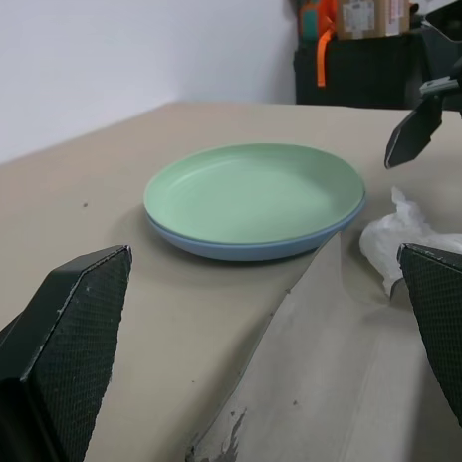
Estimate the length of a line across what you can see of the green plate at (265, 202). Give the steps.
Real size ≈ 17.9 cm
Endpoints: (143, 202), (364, 202)
Size in the image = 364 - 143 = 221 px
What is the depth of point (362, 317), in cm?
21.1
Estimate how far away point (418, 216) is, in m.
0.262
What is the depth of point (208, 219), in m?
0.334
